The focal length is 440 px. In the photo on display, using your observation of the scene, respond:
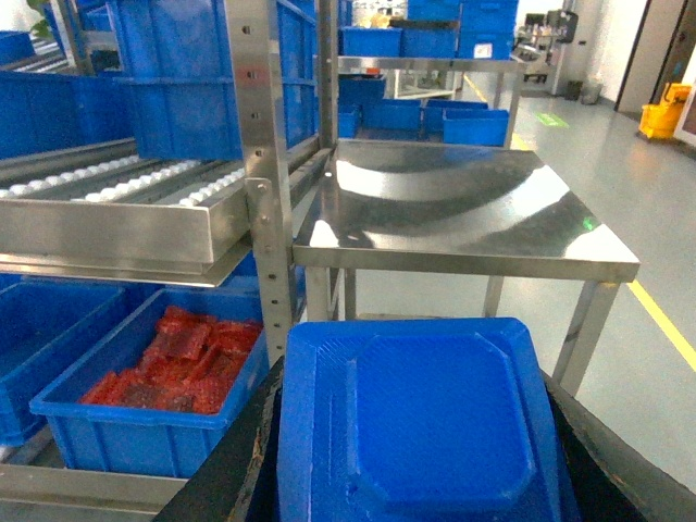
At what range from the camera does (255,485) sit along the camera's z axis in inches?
2.46

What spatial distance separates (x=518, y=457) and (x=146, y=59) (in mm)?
1069

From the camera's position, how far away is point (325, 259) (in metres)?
0.718

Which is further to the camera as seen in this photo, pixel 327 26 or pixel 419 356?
pixel 327 26

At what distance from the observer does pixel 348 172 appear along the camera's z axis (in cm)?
104.5

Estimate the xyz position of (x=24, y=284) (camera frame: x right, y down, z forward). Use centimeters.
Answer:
(-91.0, 3.4, 119.7)

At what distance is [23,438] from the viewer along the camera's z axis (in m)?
0.872

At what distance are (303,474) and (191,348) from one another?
107.7 centimetres

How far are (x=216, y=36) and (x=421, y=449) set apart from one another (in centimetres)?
99.1

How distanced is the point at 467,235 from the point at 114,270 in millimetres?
538

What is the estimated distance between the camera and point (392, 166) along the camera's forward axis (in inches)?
42.61

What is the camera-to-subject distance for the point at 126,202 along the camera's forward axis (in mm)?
708

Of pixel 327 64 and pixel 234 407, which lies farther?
pixel 327 64

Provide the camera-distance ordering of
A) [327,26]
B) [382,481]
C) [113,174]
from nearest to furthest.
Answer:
[382,481] → [113,174] → [327,26]

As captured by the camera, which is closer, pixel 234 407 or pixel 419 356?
pixel 419 356

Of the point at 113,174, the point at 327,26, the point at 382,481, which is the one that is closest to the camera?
the point at 382,481

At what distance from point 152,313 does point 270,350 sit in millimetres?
508

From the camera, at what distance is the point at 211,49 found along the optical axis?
883mm

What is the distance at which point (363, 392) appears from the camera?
70 millimetres

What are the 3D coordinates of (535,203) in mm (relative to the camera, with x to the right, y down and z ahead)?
(359, -137, 884)

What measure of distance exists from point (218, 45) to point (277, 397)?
0.969 m

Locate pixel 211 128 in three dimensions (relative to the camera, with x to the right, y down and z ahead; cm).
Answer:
(-31.6, -31.0, 95.0)

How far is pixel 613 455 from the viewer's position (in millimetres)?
65
